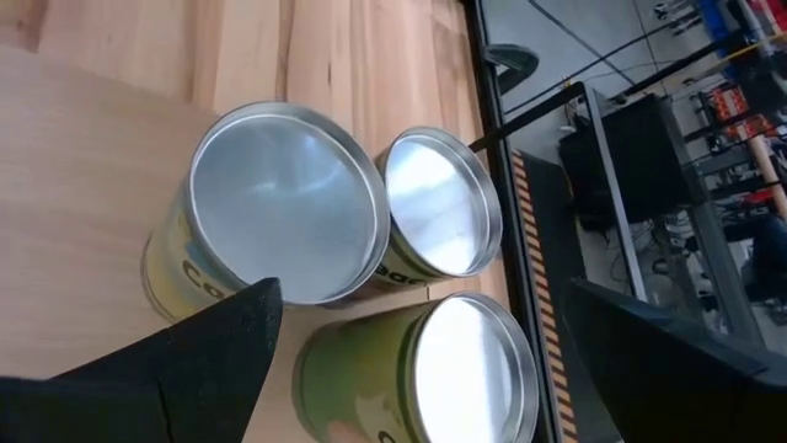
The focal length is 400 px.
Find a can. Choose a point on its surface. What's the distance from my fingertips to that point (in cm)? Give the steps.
Where the fingertips would meet: at (429, 292), depth: about 10.9 cm
Can: at (413, 374), depth: about 13.7 cm
Ahead = object depth - fingertip depth = 13.7 - 10.9 = 2.8 cm
Right of the fingertips: about -0.3 cm
Down from the fingertips: about 3.3 cm
Distance = sqrt(ahead^2 + right^2 + down^2) = sqrt(2.8^2 + (-0.3)^2 + 3.3^2) = 4.3 cm
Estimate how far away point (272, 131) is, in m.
0.130
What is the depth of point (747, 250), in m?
2.176
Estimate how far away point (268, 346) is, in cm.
9.5
